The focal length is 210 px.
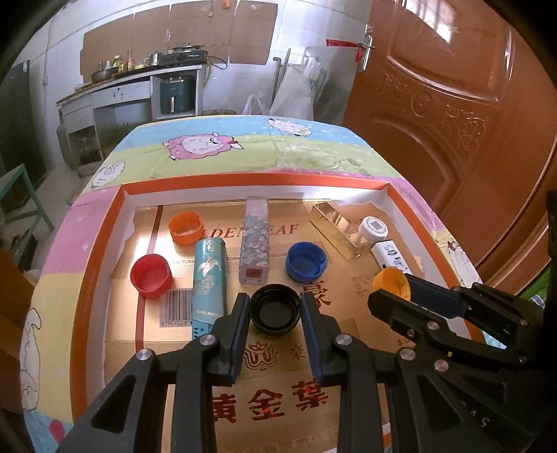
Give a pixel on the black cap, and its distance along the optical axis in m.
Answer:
(275,308), 0.128 m

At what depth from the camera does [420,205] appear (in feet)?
0.926

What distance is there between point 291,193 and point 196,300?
14.2cm

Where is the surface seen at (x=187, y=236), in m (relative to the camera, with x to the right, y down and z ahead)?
(-0.071, -0.006, 0.159)

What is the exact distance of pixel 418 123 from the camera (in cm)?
48.4

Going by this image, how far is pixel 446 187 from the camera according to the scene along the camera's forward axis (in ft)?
1.468

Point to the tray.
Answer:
(104, 265)

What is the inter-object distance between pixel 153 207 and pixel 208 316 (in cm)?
13.6

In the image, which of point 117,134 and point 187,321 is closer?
point 187,321

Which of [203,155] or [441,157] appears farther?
[441,157]

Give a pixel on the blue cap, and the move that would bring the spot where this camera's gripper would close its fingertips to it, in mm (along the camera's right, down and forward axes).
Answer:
(306,261), offset (23, -21, 31)

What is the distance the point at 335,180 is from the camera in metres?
0.217

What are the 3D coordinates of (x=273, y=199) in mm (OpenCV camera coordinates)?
(-3, -46, 217)

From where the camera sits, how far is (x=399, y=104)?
1.744ft

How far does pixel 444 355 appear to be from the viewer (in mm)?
63

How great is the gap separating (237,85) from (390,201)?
1826 mm

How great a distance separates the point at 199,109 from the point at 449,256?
1.625m

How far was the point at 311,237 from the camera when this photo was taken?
19.0 cm

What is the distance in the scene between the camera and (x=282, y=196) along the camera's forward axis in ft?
0.708

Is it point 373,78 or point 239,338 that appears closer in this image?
point 239,338
